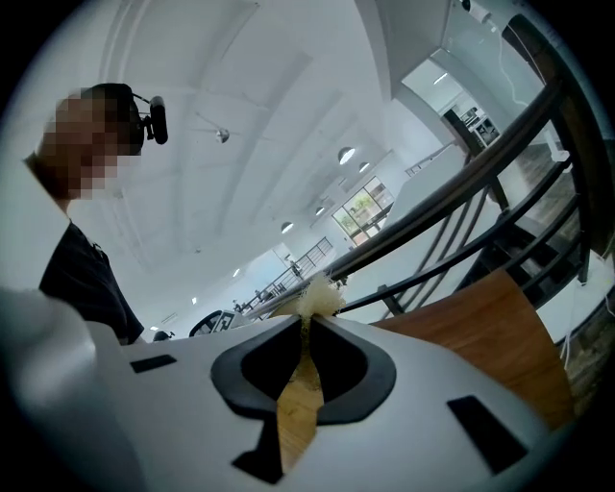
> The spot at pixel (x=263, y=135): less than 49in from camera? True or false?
false
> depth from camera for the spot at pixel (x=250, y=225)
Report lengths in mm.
5746mm
